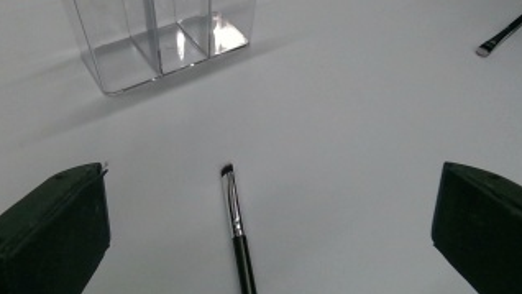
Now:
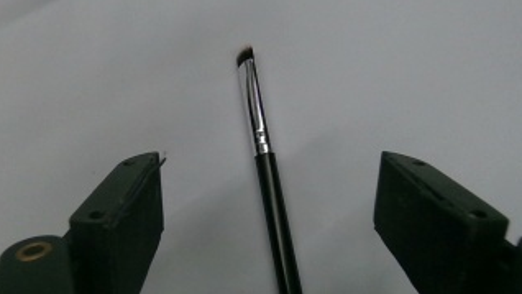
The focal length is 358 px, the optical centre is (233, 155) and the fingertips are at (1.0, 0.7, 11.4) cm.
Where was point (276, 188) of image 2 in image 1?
[247, 259]
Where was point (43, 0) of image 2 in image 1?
[82, 121]
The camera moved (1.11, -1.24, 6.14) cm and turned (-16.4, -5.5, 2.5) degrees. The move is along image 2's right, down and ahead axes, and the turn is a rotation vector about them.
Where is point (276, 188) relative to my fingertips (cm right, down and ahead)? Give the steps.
In image 1: (247, 259)
Lens distortion: small
With the camera's turn undone = (247, 259) rotated by (16.4, 5.5, -2.5) degrees = (283, 153)
Shift in y = 153 - 188 = -35 px
Pixels from centre = 153 - 155 = -2 px
Depth = (focal length · move down - pixels from centre · move ahead) / shift = (358 · (-1.24) - (-2) · 6.14) / (-35) = (-443.92 - (-12.28)) / (-35) = -431.64 / (-35) = 12.3 cm
Right of the camera = (x - centre x) · depth / focal length = (276 - 233) · 12.3 / 358 = 1.5 cm
Down from the camera = (y - centre y) · depth / focal length = (188 - 155) · 12.3 / 358 = 1.1 cm
From the fingertips = (right, down, depth) - fingertips = (1.5, 1.1, 12.3) - (1.0, 0.7, 11.4) = (0.5, 0.4, 0.9) cm
Would closing now pinch that exact spot? maybe
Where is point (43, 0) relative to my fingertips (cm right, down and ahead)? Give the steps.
In image 1: (82, 121)
Lens distortion: small
With the camera's turn undone = (82, 121) rotated by (16.4, 5.5, -2.5) degrees = (109, 21)
Shift in x = 109 - 43 = 66 px
Pixels from centre = 109 - 233 = -124 px
Depth = (focal length · move right - pixels from centre · move ahead) / shift = (358 · 1.11 - (-124) · 6.14) / 66 = (397.38 - (-761.36)) / 66 = 1158.74 / 66 = 17.6 cm
Right of the camera ≈ -9.5 cm
Down from the camera ≈ -7.7 cm
From the fingertips = (right, down, depth) - fingertips = (-9.5, -7.7, 17.6) - (1.0, 0.7, 11.4) = (-10.5, -8.4, 6.2) cm
Would closing now pinch that exact spot? no
